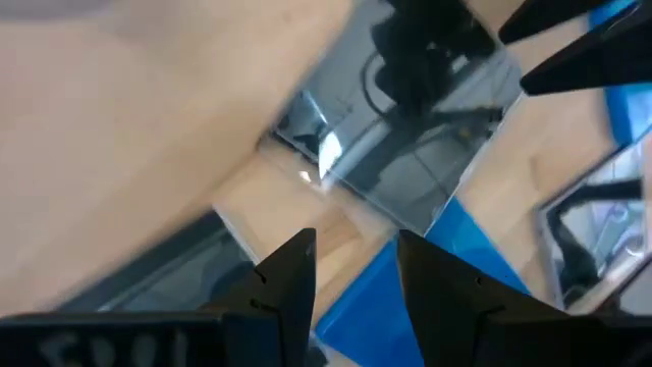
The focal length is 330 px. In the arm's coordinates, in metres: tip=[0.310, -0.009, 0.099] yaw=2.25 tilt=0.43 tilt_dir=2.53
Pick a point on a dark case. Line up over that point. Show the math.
Dark case: pixel (408, 153)
Going straight down, the gripper lands at: (281, 185)
Offset right in the image ~ 0.084 m
Offset up in the image ~ 0.015 m
Image right, in the arm's axes = (cos(yaw), sin(yaw)) = (cos(2.25), sin(2.25)) = (-0.628, 0.778)
Image up, in the arm's axes = (-sin(yaw), cos(yaw)) = (-0.778, -0.628)
Move = offset right * image right + offset up * image up = 0.084 * (-0.628, 0.778) + 0.015 * (-0.778, -0.628) = (-0.064, 0.056) m
New position = tip + move = (0.310, -0.009) + (-0.064, 0.056) = (0.246, 0.047) m
Length of the move = sqrt((-0.064)**2 + 0.056**2) = 0.085 m
Lined up to begin with (within 0.02 m)? 0.085 >= 0.02, so no
